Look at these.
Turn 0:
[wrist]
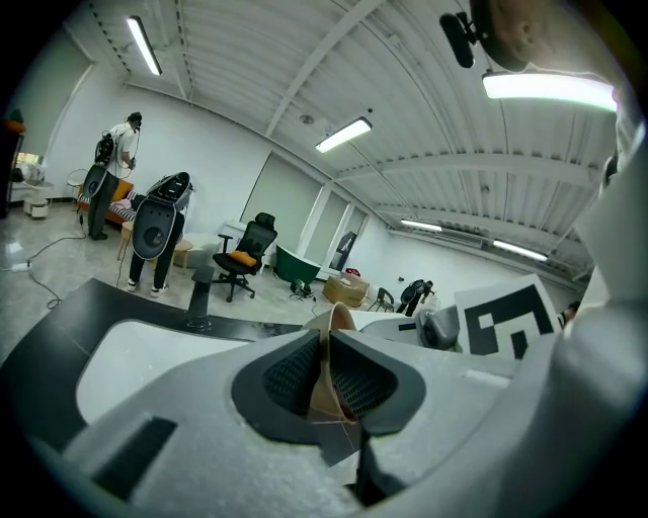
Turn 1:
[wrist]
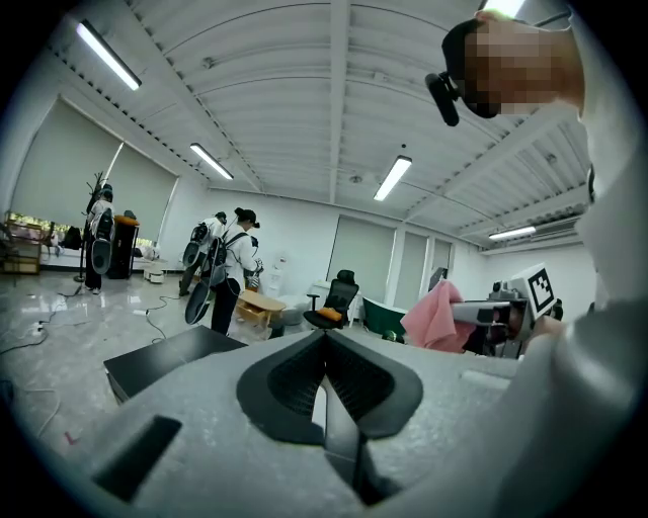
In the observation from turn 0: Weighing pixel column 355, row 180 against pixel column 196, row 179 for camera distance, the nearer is pixel column 196, row 179.
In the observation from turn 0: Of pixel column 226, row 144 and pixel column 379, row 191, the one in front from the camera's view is pixel column 226, row 144.
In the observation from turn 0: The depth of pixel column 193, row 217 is 8 feet.
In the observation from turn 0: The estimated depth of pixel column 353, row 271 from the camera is 14 feet.
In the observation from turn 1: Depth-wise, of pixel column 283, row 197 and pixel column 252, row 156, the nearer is pixel column 252, row 156.
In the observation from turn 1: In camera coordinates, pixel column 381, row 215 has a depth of 13 feet.
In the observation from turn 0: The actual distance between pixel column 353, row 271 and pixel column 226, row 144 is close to 14 feet.
